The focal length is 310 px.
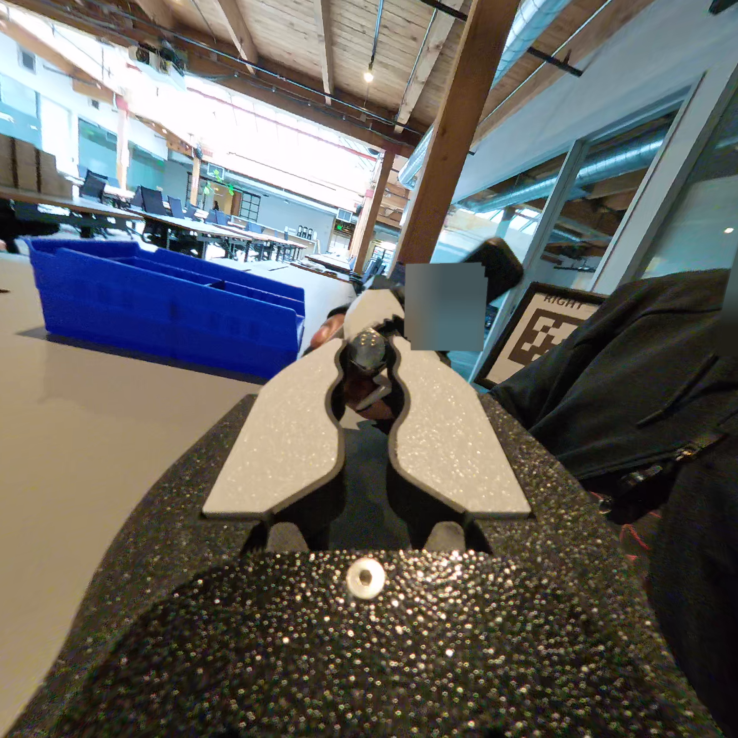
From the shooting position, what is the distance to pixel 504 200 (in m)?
4.275

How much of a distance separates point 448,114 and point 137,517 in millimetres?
1944

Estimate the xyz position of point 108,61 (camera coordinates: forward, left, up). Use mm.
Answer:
(4800, 4043, 4770)

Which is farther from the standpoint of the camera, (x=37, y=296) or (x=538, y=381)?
(x=37, y=296)

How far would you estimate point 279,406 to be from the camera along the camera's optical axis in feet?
0.296

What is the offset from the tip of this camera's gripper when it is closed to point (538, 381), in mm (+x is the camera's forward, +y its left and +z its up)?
(268, -225, -27)

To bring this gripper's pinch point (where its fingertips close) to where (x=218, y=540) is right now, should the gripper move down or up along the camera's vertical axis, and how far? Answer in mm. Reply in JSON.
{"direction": "down", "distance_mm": 42}

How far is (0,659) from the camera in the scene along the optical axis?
0.398 ft

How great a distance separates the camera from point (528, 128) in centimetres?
337.2

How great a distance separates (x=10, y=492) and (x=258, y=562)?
235mm

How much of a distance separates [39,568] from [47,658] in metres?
0.046

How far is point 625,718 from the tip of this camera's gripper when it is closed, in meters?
0.122

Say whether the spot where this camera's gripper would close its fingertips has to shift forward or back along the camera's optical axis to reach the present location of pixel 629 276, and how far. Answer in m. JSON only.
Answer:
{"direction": "forward", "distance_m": 1.690}

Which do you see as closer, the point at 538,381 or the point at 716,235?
the point at 538,381

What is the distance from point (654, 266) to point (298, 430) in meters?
2.468

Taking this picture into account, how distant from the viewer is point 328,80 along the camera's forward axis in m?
4.367

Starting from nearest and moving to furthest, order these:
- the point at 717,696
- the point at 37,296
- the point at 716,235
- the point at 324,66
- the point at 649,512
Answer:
the point at 717,696
the point at 649,512
the point at 37,296
the point at 716,235
the point at 324,66

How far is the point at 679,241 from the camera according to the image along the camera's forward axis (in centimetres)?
170.3

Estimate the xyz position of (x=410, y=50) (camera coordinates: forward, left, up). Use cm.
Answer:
(366.1, -49.3, 376.5)

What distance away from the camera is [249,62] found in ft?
13.970

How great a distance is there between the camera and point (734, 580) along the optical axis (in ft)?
0.581

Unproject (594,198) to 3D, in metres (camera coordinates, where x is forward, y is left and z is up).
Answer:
(3.583, -2.613, 1.968)

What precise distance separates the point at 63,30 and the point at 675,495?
803.0 cm

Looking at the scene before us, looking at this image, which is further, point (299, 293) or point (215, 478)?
point (299, 293)

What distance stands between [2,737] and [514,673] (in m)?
0.180

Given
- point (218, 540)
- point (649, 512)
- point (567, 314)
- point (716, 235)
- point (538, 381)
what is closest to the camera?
point (218, 540)

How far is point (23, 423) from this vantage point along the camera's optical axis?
0.231m
